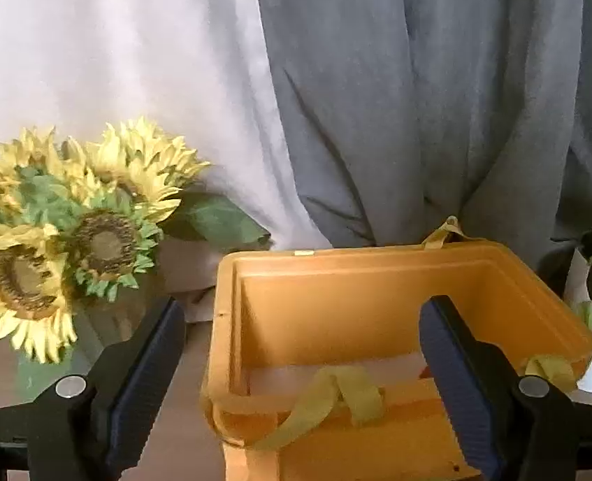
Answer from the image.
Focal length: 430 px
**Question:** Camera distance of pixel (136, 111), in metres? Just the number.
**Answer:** 0.41

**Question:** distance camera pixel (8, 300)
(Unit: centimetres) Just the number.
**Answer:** 24

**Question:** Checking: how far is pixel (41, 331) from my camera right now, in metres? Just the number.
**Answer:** 0.24

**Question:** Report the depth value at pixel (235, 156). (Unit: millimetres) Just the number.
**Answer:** 425

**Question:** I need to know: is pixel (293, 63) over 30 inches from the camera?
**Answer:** Nope

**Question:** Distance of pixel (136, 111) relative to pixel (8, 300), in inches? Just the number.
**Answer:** 10

